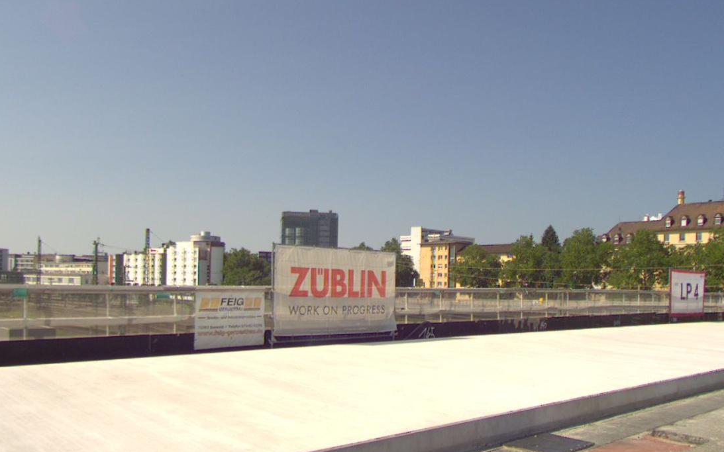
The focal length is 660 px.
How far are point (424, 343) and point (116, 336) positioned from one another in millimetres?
5836

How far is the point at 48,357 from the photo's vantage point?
9.42 metres

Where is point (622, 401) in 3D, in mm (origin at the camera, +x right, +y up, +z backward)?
(3351, -2190, -8594)

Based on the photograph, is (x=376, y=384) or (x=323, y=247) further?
(x=323, y=247)

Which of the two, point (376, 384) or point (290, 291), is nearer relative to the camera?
point (376, 384)

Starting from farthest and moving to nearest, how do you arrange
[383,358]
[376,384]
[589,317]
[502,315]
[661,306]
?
[661,306] → [589,317] → [502,315] → [383,358] → [376,384]

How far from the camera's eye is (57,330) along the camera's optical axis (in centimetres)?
954

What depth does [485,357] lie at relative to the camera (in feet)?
37.0

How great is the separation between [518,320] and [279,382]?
11496 millimetres

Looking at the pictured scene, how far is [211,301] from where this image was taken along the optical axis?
1144 cm

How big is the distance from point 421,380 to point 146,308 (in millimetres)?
4759

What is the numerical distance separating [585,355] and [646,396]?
306 centimetres

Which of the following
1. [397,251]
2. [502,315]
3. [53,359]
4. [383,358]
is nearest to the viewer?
[53,359]

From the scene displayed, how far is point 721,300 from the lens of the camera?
28.8 meters

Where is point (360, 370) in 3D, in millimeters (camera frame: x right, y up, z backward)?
(-24, -1969, -9168)

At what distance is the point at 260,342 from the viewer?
1207cm

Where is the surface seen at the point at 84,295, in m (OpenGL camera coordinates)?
(-4.30, -1.03, -9.85)

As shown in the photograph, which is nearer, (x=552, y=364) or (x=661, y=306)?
(x=552, y=364)

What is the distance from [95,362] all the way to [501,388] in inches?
217

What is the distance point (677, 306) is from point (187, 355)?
21.3 metres

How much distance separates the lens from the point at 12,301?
29.9ft

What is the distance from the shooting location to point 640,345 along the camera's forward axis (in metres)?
14.1

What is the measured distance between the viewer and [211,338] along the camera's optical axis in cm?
1140
